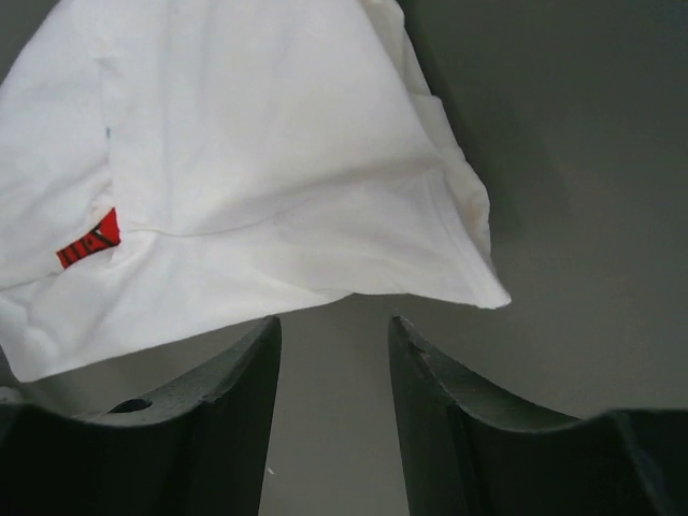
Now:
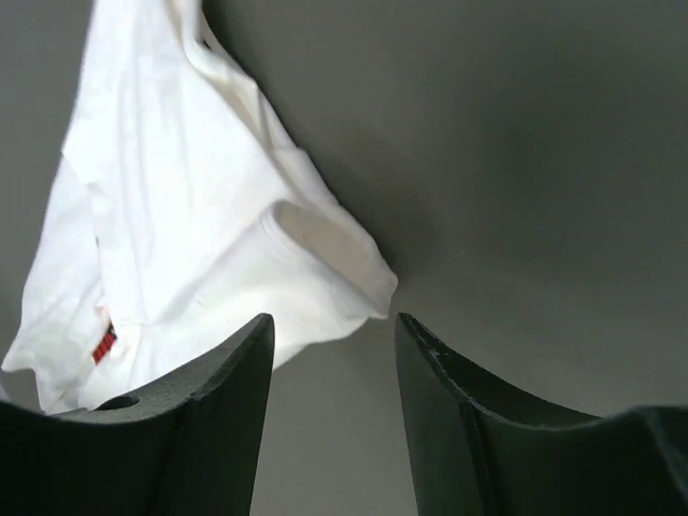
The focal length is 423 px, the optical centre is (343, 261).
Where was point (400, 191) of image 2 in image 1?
[537, 161]
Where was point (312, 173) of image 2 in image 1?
[447, 123]
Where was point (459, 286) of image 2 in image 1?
[565, 252]
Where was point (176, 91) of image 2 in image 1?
out of view
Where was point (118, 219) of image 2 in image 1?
[146, 113]
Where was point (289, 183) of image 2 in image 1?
[426, 130]
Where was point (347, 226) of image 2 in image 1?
[477, 184]
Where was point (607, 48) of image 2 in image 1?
out of view
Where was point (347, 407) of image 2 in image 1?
hidden
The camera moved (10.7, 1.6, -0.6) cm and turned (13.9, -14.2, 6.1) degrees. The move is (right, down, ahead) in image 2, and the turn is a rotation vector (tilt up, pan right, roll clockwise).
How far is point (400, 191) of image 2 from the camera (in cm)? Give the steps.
Same point in image 1: (537, 161)
Lens distortion: small
With the camera's turn undone = (537, 161) rotated by (-13.9, 14.2, -6.1) degrees = (664, 230)
Shift in x = 664 - 400 = 264 px
Pixels from centre = 664 - 343 = 321 px
Depth = (focal length * move right - pixels from centre * move ahead) / shift = (423 * 10.7 - 321 * (-0.6)) / 264 = (4526.1 - (-192.6)) / 264 = 4718.7 / 264 = 17.9 cm
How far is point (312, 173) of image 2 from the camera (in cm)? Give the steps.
Same point in image 1: (447, 123)
Lens distortion: small
With the camera's turn undone = (447, 123) rotated by (-13.9, 14.2, -6.1) degrees = (548, 207)
Shift in x = 548 - 312 = 236 px
Pixels from centre = 548 - 343 = 205 px
Depth = (focal length * move right - pixels from centre * move ahead) / shift = (423 * 10.7 - 205 * (-0.6)) / 236 = (4526.1 - (-123)) / 236 = 4649.1 / 236 = 19.7 cm
